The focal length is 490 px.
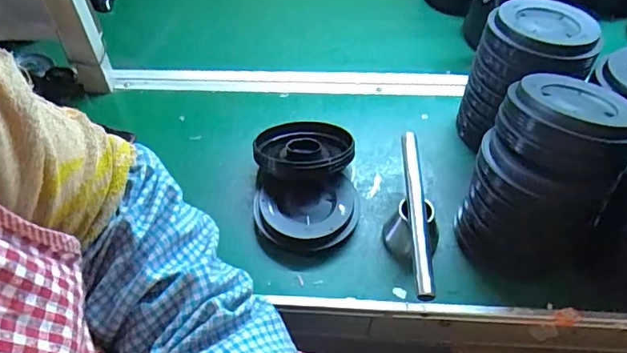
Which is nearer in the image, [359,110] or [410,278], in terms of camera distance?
[410,278]

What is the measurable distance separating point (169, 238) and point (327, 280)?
0.824ft

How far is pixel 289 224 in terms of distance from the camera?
55.1 cm

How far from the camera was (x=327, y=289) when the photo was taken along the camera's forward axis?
0.530 m

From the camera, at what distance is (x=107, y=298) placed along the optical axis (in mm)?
310

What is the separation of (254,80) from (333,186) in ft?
0.832

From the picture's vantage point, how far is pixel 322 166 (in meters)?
0.565

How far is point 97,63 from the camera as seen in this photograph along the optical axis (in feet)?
2.244

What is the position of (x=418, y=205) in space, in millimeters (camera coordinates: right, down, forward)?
(110, 30, 523)

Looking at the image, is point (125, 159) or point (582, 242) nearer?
point (125, 159)

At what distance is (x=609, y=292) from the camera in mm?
498

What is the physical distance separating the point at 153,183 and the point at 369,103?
433mm

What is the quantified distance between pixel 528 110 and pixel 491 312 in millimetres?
208

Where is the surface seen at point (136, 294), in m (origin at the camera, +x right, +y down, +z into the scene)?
(-0.110, 0.073, 0.301)

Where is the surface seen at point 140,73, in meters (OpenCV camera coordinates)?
(-0.266, -0.159, 0.741)

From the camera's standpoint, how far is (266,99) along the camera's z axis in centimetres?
70.8

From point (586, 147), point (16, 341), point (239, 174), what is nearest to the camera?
point (16, 341)

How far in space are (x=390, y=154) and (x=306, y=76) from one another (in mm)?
191

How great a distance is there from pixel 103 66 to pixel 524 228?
60.3 centimetres

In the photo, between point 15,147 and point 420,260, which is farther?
point 420,260

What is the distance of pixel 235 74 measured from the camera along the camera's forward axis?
2.445ft

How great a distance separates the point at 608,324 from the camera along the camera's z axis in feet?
1.697

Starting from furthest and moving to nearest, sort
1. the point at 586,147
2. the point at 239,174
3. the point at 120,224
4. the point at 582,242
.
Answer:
the point at 239,174 > the point at 582,242 > the point at 586,147 > the point at 120,224
